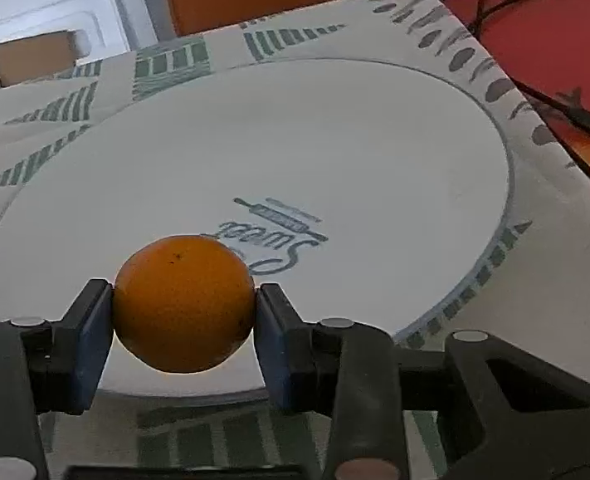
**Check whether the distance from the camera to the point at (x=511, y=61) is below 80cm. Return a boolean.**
True

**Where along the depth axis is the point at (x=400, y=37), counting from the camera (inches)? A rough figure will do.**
15in.

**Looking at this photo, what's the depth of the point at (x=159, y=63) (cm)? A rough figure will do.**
44cm.

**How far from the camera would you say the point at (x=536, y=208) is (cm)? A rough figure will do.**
23cm.

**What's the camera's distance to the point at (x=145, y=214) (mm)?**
277mm.

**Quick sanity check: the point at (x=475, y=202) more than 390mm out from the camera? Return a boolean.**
False

